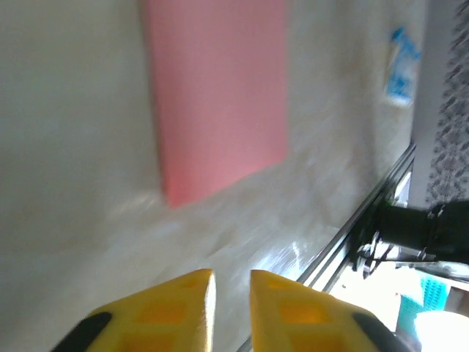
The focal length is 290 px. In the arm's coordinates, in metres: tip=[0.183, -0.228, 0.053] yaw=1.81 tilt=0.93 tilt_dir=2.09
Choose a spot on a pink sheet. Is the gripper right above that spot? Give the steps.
Pink sheet: at (218, 50)
Spot straight below the gripper: (151, 246)
Gap right in the picture ≈ 0.041 m
Gap up in the picture ≈ 0.082 m
Picture right, in the arm's axes = (cos(yaw), sin(yaw)) = (cos(1.81), sin(1.81)) = (-0.237, 0.972)
Picture up, in the arm's axes = (-sin(yaw), cos(yaw)) = (-0.972, -0.237)
Move = gap right × picture right + gap up × picture up = 0.041 × (-0.237, 0.972) + 0.082 × (-0.972, -0.237) = (-0.089, 0.020) m
Target = tip + move = (0.183, -0.228) + (-0.089, 0.020) = (0.094, -0.208) m
Length of the move = √((-0.089)² + 0.020²) = 0.091 m
Lined up (within 0.02 m)? 0.091 ≥ 0.02, so no
